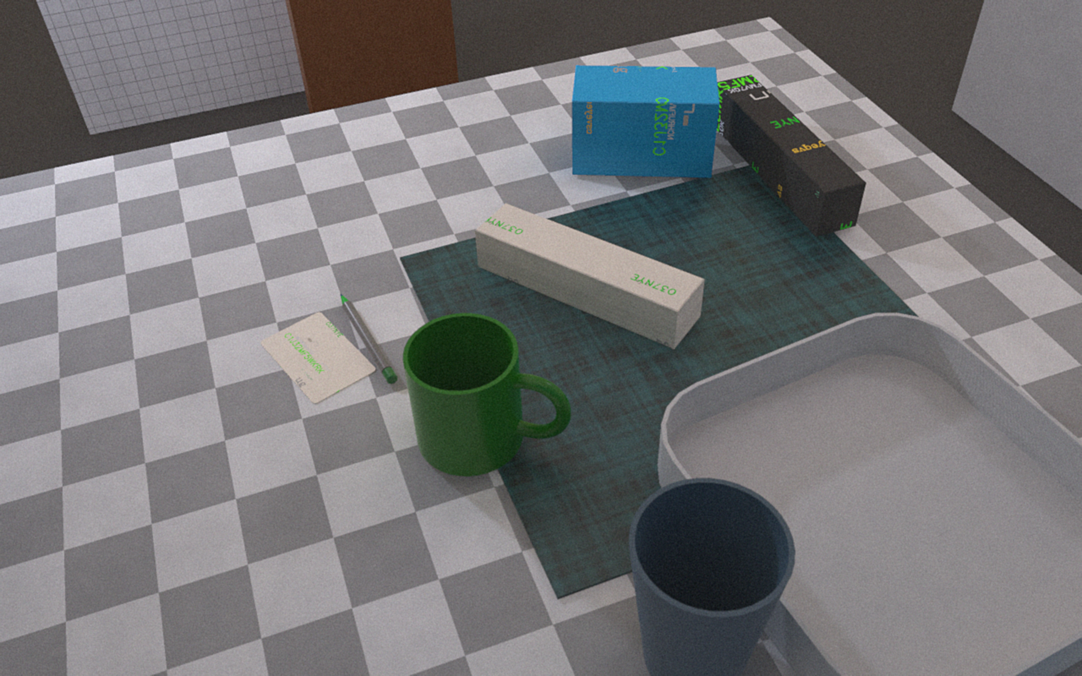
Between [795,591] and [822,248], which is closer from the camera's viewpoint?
[795,591]

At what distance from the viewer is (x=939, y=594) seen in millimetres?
584

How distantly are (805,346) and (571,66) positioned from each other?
0.50 metres

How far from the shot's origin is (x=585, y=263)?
75.7 centimetres

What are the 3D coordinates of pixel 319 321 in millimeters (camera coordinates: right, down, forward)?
(-176, -13, 779)

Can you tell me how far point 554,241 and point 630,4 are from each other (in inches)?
76.30

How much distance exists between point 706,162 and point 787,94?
0.18 meters

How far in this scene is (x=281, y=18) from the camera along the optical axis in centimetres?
213.2

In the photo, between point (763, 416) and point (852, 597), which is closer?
point (852, 597)

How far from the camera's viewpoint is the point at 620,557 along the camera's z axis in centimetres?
61.2

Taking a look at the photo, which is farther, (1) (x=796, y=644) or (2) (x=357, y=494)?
(2) (x=357, y=494)

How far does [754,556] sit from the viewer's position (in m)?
0.53

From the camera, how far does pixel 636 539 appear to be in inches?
19.72

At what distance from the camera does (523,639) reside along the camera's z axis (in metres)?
0.58

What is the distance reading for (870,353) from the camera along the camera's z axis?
2.388 ft

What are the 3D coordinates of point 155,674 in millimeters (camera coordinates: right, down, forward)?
(-223, 194, 567)

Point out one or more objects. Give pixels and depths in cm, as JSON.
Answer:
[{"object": "box", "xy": [591, 275], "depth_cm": 74.7}, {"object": "mug", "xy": [478, 414], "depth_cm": 62.0}]

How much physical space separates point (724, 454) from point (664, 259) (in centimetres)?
21.2
